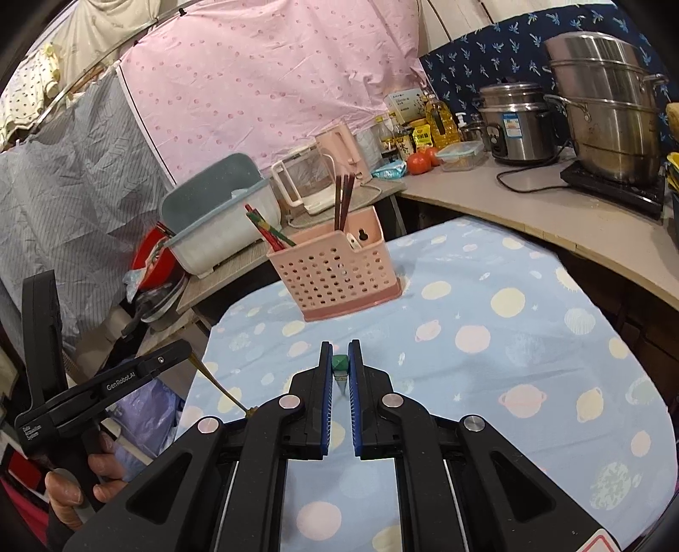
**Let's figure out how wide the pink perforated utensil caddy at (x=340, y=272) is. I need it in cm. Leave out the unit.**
18.2

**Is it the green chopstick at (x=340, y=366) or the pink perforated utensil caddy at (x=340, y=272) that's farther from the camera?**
pink perforated utensil caddy

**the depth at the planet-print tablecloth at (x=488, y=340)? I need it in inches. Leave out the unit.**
11.4

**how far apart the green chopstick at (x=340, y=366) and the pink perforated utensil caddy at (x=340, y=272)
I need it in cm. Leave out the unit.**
30.5

